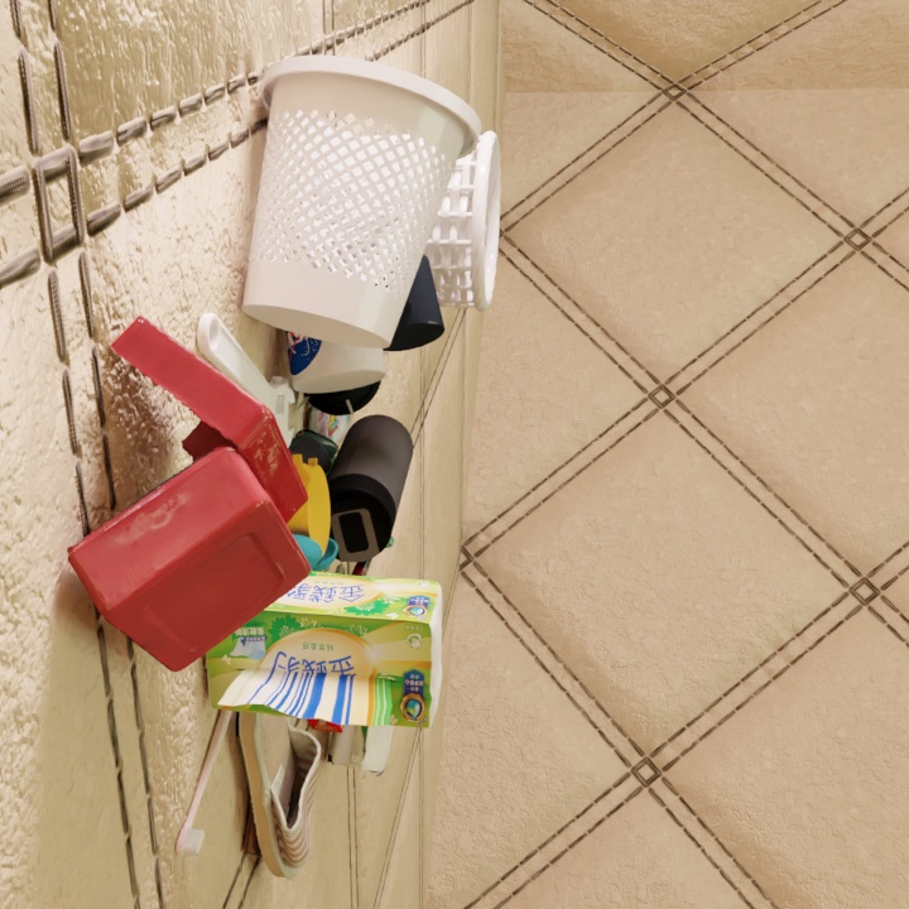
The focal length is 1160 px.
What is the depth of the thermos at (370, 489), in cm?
123.9
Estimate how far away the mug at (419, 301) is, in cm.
114.5
